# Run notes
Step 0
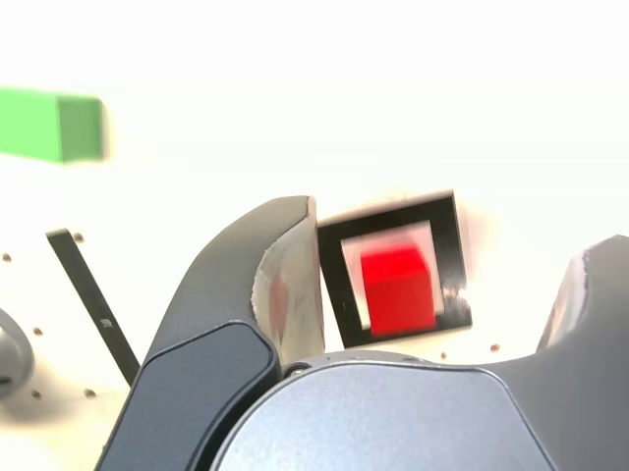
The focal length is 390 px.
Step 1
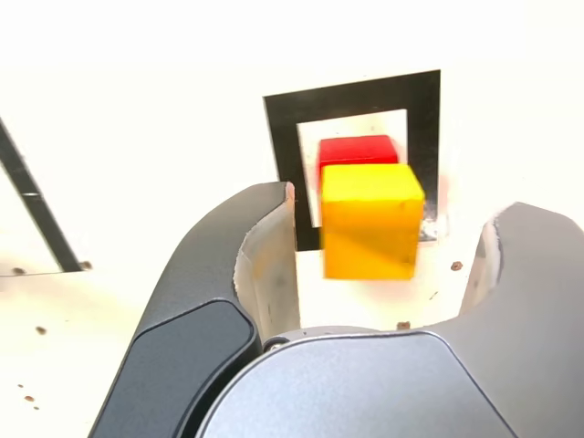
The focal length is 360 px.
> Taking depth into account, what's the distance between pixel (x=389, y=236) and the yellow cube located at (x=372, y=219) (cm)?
~1.1 cm.
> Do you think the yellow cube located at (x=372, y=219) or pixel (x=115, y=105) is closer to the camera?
The yellow cube located at (x=372, y=219).
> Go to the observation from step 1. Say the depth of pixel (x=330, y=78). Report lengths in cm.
~19.5 cm.
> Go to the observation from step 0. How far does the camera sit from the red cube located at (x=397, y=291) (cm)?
~24.3 cm.
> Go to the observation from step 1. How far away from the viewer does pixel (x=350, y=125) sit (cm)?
~20.6 cm.
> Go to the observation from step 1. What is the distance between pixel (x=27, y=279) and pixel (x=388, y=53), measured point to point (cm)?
~32.1 cm.
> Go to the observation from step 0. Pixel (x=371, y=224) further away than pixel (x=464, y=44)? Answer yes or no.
Yes.
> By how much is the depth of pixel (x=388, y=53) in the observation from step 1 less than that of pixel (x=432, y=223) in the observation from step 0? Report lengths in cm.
7.1 cm.
